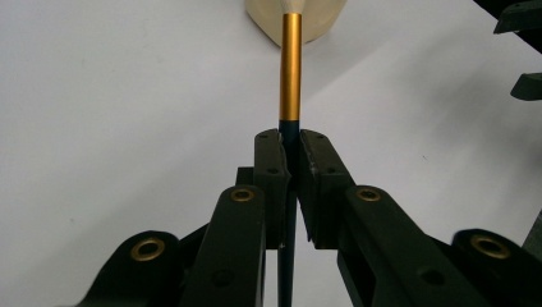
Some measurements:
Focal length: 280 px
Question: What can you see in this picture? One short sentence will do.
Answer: A black gripper, a thin dark stick with a gold band, part of a cream-coloured object, and some dark parts at the top right, all over a pale surface.

Question: Tell me the distance from the viewpoint to the point at x=320, y=19. Use centimetres.
Answer: 26.5 cm

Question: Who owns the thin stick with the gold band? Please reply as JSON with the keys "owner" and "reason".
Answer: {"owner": null, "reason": "The photo can't show who owns it."}

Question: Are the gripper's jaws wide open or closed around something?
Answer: Closed around something

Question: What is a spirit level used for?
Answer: A spirit level is used to check whether a surface is perfectly horizontal or vertical.

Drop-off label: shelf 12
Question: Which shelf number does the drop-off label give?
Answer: The label gives shelf 12.

